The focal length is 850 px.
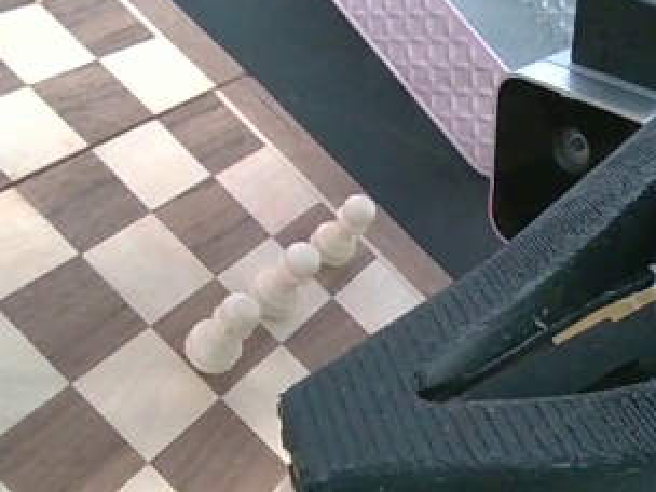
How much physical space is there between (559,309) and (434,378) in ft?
0.069

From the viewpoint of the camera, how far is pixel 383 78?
0.432 metres

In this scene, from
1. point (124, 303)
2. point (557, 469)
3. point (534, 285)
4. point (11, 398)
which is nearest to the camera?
point (557, 469)

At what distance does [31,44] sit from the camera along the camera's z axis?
11.61 inches

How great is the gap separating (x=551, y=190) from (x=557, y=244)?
0.234 ft

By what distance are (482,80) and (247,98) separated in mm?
130

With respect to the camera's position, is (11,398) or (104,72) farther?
(104,72)

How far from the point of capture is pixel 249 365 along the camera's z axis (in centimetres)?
26.2

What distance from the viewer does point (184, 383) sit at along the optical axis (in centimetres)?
24.7

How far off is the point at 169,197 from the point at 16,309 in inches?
2.65

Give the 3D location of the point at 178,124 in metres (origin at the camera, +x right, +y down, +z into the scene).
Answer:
(-0.052, -0.043, 0.306)

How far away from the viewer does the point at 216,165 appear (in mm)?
303

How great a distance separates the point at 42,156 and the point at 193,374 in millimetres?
84

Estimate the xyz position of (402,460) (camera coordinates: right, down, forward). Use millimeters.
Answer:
(8, 22, 87)

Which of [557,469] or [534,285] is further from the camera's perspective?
[534,285]

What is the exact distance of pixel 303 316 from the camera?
28.3cm

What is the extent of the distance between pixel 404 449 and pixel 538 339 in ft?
0.094

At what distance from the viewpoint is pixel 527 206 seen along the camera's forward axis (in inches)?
7.06

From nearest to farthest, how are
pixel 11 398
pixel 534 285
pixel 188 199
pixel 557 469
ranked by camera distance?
1. pixel 557 469
2. pixel 534 285
3. pixel 11 398
4. pixel 188 199

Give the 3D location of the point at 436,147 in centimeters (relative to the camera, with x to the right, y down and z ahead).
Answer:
(5.5, -4.9, 42.0)

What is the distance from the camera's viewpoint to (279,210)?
0.305m

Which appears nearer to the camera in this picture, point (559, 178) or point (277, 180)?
point (559, 178)

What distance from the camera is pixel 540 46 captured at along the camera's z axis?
539 millimetres
